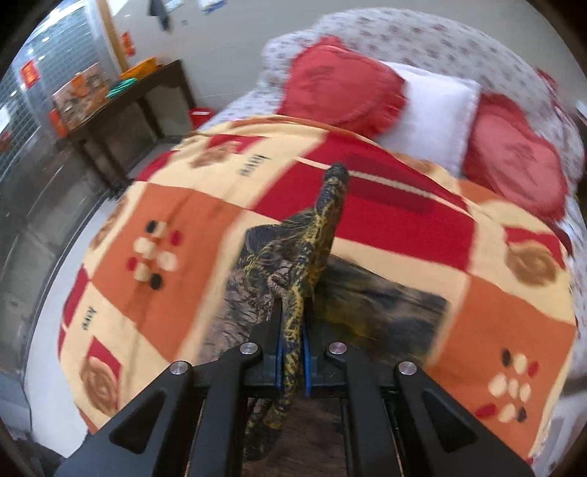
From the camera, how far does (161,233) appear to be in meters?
0.355

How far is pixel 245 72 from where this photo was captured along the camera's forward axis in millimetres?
1053

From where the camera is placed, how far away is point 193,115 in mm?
1372

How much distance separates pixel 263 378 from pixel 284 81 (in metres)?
0.915

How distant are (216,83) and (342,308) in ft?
5.446

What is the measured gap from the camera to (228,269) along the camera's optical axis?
11.72 inches

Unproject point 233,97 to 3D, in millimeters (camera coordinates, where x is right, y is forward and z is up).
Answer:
(-414, 1259, 1012)

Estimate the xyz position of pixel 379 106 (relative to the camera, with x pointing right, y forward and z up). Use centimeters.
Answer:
(20.5, 44.3, 33.9)

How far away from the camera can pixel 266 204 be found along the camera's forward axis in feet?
1.054

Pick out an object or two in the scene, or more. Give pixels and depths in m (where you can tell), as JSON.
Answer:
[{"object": "quilt", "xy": [165, 205], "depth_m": 0.379}, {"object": "dark side table", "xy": [135, 90], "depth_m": 0.960}, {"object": "white pillow", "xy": [436, 106], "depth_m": 0.423}, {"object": "garment", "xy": [293, 257]}]

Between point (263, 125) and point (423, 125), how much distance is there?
15.95 inches

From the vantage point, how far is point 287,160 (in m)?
0.367

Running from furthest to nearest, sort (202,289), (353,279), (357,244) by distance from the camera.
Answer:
(202,289), (357,244), (353,279)

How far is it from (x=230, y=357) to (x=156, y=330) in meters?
0.306

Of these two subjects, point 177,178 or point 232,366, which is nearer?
point 232,366

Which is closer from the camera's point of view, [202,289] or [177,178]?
[202,289]

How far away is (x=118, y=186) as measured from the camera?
1.589m

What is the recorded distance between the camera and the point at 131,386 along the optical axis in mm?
238
